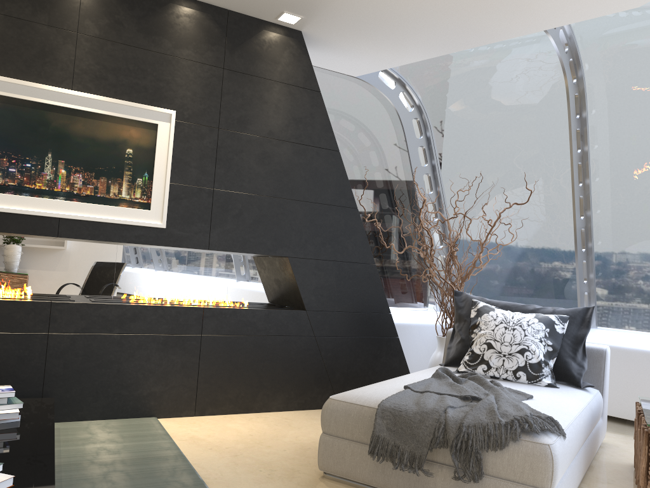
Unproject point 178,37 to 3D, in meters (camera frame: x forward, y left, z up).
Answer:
(3.88, 1.01, 1.42)

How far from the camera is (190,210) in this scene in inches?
154

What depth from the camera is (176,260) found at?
13.9 ft

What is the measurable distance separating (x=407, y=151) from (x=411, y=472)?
3.98 metres

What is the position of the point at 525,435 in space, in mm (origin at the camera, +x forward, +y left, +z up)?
(2448, -874, -832)

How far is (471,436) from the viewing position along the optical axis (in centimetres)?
248

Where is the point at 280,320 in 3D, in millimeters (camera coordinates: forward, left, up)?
(4225, 336, -574)

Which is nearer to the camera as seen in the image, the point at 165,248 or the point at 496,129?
the point at 165,248

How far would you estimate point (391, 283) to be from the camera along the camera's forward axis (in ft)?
19.1

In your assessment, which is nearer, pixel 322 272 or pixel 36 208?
pixel 36 208

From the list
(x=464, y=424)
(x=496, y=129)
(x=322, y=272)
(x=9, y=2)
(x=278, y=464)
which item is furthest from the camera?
(x=496, y=129)

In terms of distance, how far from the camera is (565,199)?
17.1 ft

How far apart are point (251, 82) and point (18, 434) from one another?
2.71 meters

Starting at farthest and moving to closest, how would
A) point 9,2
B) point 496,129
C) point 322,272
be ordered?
1. point 496,129
2. point 322,272
3. point 9,2

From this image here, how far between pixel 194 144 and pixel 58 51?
1.00 meters

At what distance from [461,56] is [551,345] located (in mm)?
2909

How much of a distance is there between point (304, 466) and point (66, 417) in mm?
1578

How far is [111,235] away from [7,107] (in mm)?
963

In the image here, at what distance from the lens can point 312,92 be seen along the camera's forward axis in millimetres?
4375

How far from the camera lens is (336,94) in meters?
5.55

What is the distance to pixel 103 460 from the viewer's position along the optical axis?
290 cm

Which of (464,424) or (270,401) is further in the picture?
(270,401)

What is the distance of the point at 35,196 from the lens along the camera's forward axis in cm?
345
